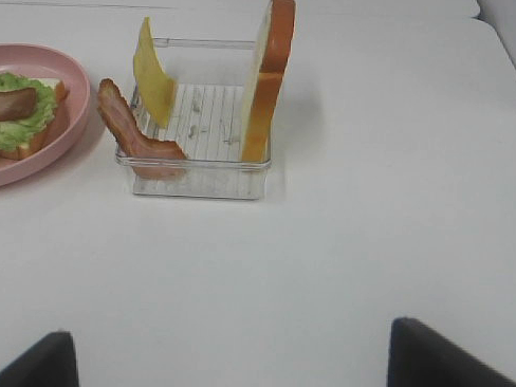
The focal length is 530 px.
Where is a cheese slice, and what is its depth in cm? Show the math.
Position in the image: (151, 68)
Edge pixels: (140, 29), (168, 124)
Span in the image = √((168 - 140)² + (124 - 29)²) = 99 px
Real span ≈ 9.4 cm
Distance from the camera = focal length · real span / span in the image = 530 · 9.4 / 99 = 50.3 cm
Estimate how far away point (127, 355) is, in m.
0.378
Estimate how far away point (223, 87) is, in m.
0.585
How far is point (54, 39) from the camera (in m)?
0.648
